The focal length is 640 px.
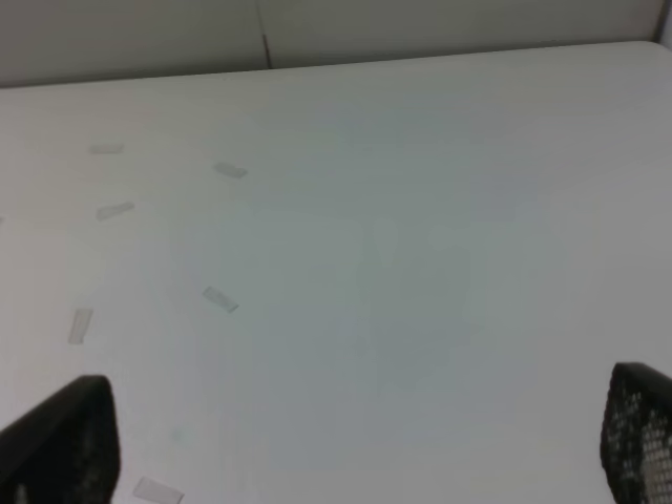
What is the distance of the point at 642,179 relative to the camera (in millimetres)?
533

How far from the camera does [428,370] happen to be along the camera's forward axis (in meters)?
0.42

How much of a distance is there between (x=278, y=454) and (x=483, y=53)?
477 mm

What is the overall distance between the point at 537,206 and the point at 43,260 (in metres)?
0.40

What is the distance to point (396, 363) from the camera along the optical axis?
430mm

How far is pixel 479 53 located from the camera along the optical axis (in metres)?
0.68

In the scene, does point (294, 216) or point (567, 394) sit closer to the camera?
point (567, 394)

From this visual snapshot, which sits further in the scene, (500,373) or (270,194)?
(270,194)

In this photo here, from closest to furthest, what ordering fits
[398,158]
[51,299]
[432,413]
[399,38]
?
[432,413]
[51,299]
[398,158]
[399,38]

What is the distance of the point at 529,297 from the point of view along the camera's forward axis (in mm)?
460

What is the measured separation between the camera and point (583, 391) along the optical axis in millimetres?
408

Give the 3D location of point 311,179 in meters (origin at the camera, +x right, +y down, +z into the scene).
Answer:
(-0.024, -0.064, 0.560)

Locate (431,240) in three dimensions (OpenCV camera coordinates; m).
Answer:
(0.073, -0.009, 0.502)

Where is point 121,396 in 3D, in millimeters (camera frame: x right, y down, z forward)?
(-144, 96, 427)

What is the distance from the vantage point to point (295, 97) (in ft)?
2.12

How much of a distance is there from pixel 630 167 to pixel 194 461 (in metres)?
0.42

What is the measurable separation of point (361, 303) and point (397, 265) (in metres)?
0.05

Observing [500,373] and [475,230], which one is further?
[475,230]

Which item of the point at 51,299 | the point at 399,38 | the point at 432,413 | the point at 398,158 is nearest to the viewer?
the point at 432,413

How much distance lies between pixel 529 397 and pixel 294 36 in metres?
0.45

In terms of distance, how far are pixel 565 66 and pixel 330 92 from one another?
9.37 inches

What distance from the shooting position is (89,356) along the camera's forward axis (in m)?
0.45

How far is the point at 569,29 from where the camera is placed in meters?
0.67
